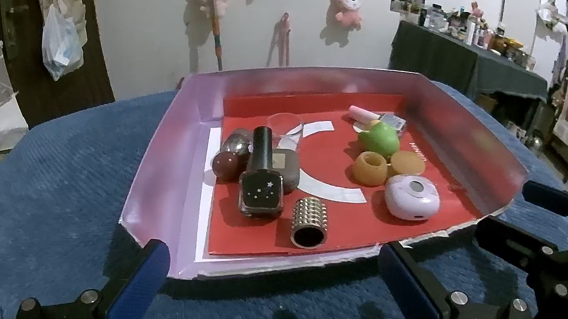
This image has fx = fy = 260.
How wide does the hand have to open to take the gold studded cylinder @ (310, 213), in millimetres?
around 24 millimetres
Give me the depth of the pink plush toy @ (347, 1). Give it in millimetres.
around 1124 millimetres
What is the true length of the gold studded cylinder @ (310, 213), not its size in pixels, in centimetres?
around 3.7 centimetres
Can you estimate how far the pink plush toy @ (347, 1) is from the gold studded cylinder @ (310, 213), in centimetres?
around 140.2 centimetres
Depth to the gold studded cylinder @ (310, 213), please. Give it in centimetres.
around 17.2 centimetres
